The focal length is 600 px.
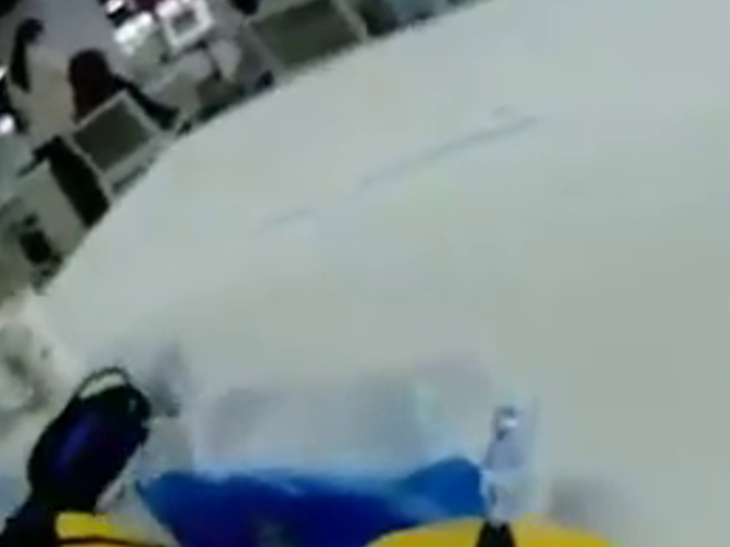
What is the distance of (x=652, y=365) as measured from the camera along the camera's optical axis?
21.3 cm

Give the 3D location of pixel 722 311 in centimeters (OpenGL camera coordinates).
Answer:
(14.4, -1.6, -21.2)

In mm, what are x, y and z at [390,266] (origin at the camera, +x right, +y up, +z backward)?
(16, 4, -372)

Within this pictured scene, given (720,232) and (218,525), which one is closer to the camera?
(218,525)

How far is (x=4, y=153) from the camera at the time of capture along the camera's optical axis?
15.272 feet

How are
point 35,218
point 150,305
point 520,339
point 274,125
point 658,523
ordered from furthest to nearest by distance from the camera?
point 35,218
point 274,125
point 150,305
point 520,339
point 658,523

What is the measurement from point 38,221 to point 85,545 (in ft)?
15.31

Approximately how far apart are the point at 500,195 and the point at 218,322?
0.721ft

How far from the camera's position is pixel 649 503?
169 mm

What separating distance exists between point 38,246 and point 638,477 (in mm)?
4903

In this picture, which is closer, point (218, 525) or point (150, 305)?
point (218, 525)

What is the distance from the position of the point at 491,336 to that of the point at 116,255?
61.4cm

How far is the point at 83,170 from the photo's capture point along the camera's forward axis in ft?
10.32

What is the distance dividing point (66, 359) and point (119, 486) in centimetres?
23.0

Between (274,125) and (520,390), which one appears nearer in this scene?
(520,390)

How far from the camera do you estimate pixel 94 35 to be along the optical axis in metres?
5.01

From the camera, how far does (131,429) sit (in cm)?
34.5

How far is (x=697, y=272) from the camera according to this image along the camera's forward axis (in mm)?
237

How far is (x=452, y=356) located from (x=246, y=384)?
13.4 centimetres

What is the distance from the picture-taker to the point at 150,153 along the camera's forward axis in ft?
9.04

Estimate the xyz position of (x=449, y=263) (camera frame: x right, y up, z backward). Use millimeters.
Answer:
(49, 6, -342)

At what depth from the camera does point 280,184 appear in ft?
2.02

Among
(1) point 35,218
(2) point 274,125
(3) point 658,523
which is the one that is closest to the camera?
(3) point 658,523
